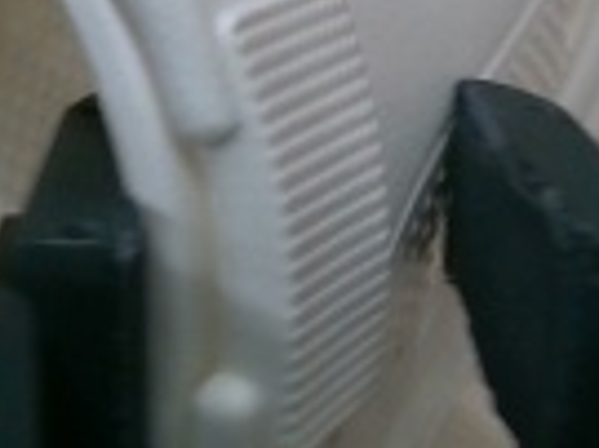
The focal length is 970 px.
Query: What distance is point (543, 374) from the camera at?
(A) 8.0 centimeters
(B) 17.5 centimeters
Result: A
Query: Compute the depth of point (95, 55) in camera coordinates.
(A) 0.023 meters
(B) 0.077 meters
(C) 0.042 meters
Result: B
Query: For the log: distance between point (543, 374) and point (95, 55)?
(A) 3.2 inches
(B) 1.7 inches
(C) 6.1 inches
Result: B
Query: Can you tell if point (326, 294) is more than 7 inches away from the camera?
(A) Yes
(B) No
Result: B
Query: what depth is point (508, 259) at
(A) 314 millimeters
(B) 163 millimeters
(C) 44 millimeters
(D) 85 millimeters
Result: D
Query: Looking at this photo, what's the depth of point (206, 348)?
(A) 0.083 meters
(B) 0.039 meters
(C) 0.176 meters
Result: A
